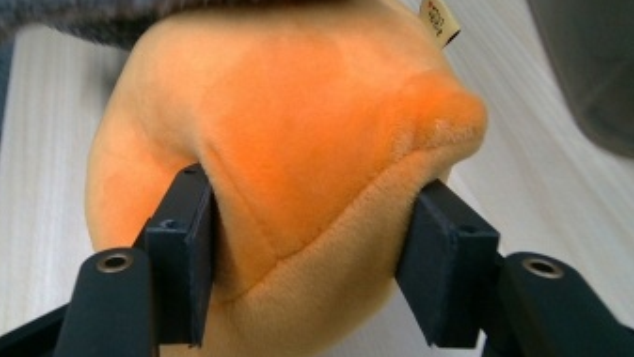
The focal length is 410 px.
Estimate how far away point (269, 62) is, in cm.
10.3
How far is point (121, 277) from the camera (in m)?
0.063
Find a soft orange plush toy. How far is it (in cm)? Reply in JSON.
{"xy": [303, 94], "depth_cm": 8.3}
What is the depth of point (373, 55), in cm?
8.6
